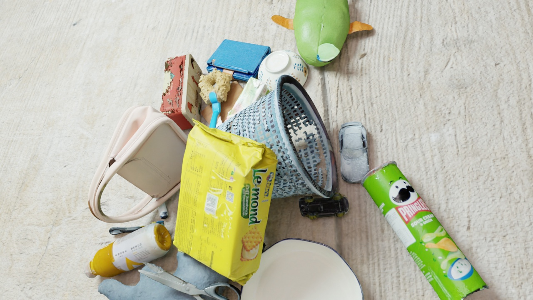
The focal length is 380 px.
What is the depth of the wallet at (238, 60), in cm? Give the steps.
Edges: (206, 68), (270, 48)
Physical size: about 16.0 cm
Apparent size = sqrt((270 - 206)^2 + (68 - 48)^2) = 67 px
Depth = focal length * physical size / apparent size = 380 * 16.0 / 67 = 90.7 cm
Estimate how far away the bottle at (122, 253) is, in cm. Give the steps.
Edges: (84, 271), (169, 233)
Physical size: about 18.8 cm
Apparent size = sqrt((169 - 84)^2 + (271 - 233)^2) = 93 px
Depth = focal length * physical size / apparent size = 380 * 18.8 / 93 = 76.8 cm
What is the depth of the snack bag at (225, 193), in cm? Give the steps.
Edges: (234, 134), (211, 269)
Physical size: about 22.0 cm
Apparent size = sqrt((234 - 211)^2 + (269 - 134)^2) = 137 px
Depth = focal length * physical size / apparent size = 380 * 22.0 / 137 = 61.0 cm
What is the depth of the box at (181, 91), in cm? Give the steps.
Edges: (188, 54), (182, 129)
Physical size: about 17.8 cm
Apparent size = sqrt((188 - 182)^2 + (129 - 54)^2) = 75 px
Depth = focal length * physical size / apparent size = 380 * 17.8 / 75 = 90.2 cm
